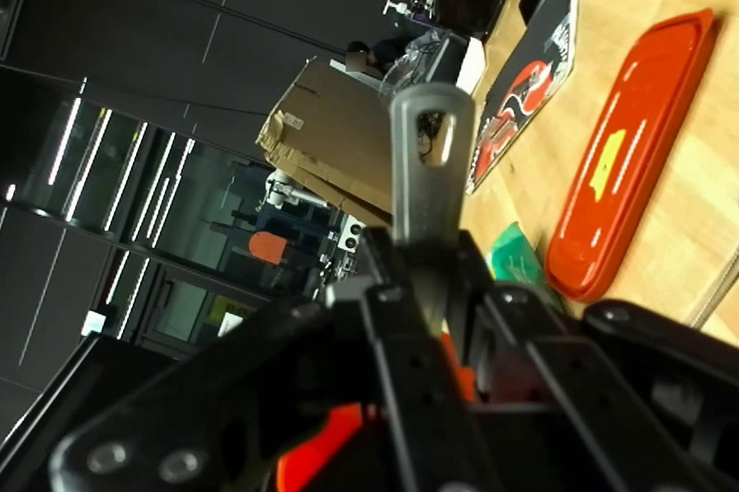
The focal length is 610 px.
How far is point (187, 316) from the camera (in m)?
5.249
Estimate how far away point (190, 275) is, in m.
5.185
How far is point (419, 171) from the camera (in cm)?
14.6
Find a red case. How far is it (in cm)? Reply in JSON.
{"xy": [633, 161], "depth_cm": 45.9}
